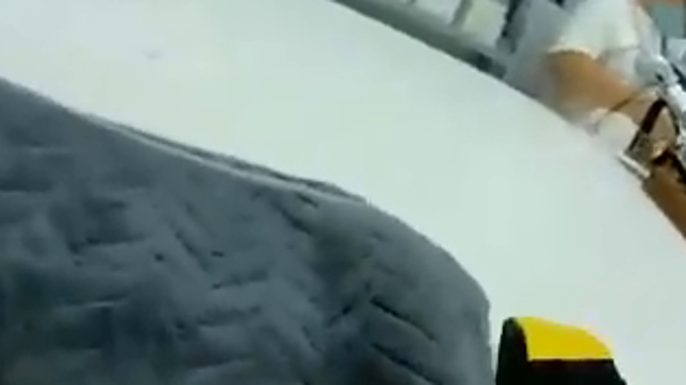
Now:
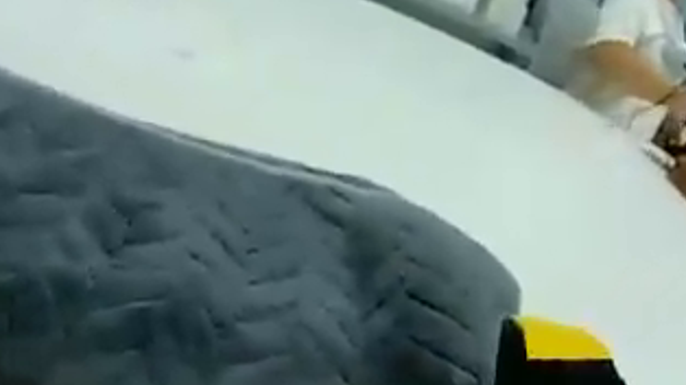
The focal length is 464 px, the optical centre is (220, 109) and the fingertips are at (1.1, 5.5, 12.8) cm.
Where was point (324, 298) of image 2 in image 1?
[289, 303]
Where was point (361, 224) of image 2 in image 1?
[329, 230]
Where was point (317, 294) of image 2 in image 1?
[282, 298]
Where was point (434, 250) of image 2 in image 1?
[402, 258]
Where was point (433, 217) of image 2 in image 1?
[402, 225]
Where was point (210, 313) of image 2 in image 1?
[173, 315]
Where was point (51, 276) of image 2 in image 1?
[13, 271]
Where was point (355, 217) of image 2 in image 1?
[322, 223]
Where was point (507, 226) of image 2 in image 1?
[480, 234]
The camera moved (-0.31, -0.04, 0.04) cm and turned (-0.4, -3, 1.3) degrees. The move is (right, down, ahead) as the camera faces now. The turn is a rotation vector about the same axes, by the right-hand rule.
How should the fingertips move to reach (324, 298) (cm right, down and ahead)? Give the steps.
Same point in image 1: (289, 303)
Lens distortion: too large to triangulate
Depth by eye ≈ 16.8 cm
Right of the camera ≈ 4.1 cm
Down from the camera ≈ 7.4 cm
From the fingertips = (right, down, depth) - fingertips = (4.1, 7.4, 16.8) - (1.1, 5.5, 12.8) = (3.0, 1.9, 4.0) cm
Between the fingers? no
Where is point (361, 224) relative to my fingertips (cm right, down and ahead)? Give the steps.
Same point in image 1: (329, 230)
Lens distortion: small
Corrected for the turn = (329, 230) rotated by (0.4, 3, -1.3) degrees = (357, 225)
Disparity in x = 357 - 361 = -4 px, too small to triangulate
Depth by eye ≈ 20.0 cm
Right of the camera ≈ 6.4 cm
Down from the camera ≈ 5.2 cm
From the fingertips = (right, down, depth) - fingertips = (6.4, 5.2, 20.0) - (1.1, 5.5, 12.8) = (5.3, -0.3, 7.2) cm
Between the fingers? no
